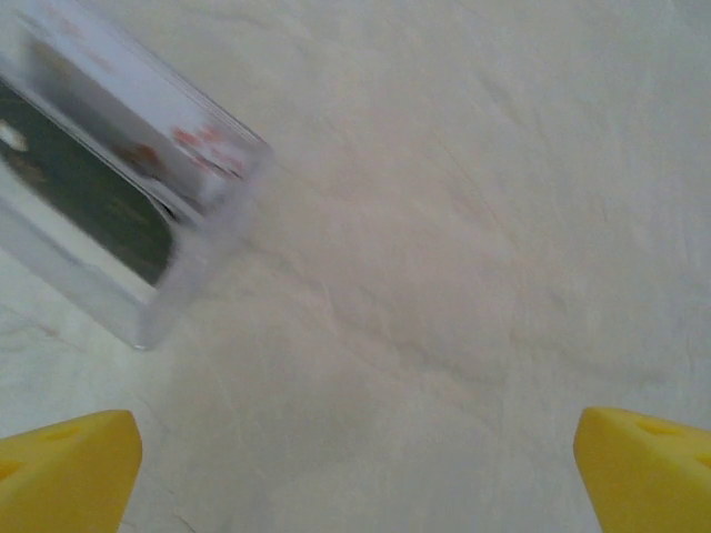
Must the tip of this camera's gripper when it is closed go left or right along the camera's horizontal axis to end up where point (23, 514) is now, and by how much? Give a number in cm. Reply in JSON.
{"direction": "left", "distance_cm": 4.9}

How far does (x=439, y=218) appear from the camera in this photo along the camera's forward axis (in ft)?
0.724

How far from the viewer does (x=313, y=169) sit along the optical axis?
0.693ft

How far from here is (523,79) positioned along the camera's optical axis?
0.247 metres

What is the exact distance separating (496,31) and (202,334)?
230 millimetres

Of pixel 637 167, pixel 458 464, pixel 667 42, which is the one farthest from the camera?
pixel 667 42

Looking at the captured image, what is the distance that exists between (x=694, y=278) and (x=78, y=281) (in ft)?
1.045

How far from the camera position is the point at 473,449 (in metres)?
0.203

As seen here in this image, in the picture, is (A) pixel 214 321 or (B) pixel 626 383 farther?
(B) pixel 626 383

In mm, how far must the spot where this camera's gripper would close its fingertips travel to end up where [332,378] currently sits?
104

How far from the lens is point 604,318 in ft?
0.756

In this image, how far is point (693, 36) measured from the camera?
28.2 cm

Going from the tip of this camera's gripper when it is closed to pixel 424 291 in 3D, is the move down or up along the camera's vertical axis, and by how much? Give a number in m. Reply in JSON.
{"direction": "up", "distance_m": 0.024}

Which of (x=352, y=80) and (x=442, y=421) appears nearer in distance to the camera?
(x=442, y=421)

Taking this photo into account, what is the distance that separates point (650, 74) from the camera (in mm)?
269

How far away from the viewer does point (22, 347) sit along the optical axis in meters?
0.173

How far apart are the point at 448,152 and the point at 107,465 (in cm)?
20.1

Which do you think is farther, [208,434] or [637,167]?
[637,167]

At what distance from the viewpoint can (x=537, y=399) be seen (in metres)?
0.214

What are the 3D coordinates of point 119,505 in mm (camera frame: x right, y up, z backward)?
(-46, -48, -86)

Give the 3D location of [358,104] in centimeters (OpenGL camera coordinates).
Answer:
(0.4, 8.3, -22.3)

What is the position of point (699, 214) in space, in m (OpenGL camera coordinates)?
(0.207, 0.032, -0.257)

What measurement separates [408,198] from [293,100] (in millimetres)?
75

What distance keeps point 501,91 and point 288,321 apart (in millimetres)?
173

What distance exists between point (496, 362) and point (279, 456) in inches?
4.36

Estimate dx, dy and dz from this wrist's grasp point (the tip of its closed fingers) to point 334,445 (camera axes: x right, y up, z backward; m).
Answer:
(-0.008, -0.043, -0.098)

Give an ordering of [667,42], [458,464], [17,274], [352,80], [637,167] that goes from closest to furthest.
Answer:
[17,274]
[458,464]
[352,80]
[637,167]
[667,42]
